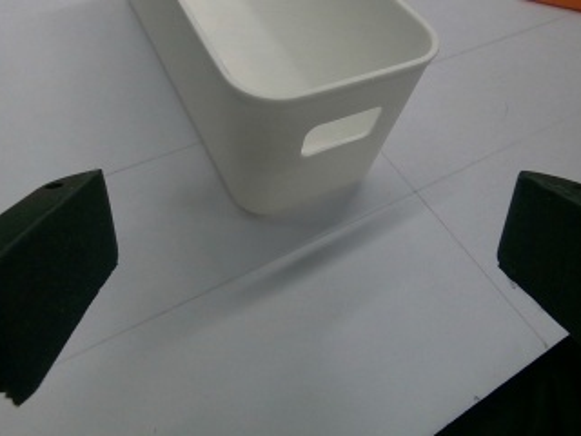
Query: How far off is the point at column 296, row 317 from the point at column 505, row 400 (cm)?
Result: about 10.6 centimetres
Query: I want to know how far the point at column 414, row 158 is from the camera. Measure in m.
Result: about 0.259 metres
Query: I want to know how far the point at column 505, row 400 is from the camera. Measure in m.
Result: about 0.187 metres
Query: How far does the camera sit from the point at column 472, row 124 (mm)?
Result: about 281 millimetres
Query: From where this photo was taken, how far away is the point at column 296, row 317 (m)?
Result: about 0.197 metres
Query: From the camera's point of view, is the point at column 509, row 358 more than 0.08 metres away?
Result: yes
